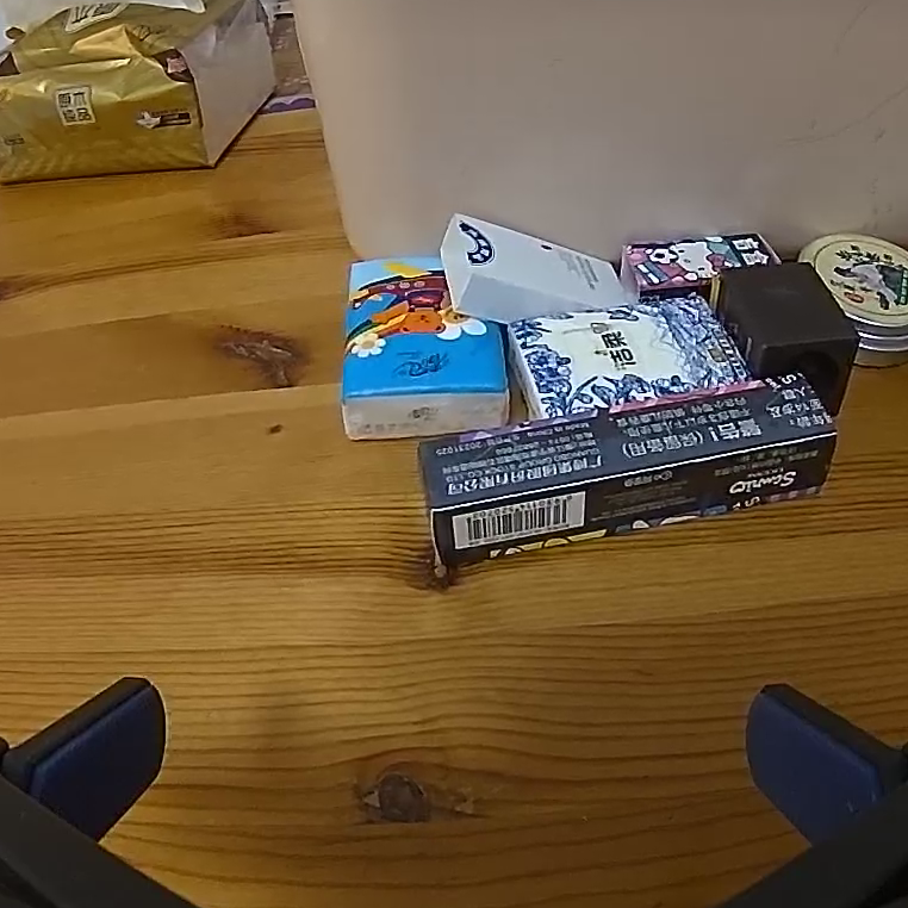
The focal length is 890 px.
Prompt: If a spotlight crossed the photo starting at the left edge, would it light the small patterned box at [697, 260] after or before lighting the centre?
Response: after

Prompt: Which side edge, right or left, would the gold tissue box at [113, 81] leave the frame through if it took the longest horizontal path out?
Response: right

Prompt: Viewing this image upside down (turned, not mirrored), which side of the dark cube at [787, 325] is the blue-white pack at [614, 355] on, left or right?
Response: right

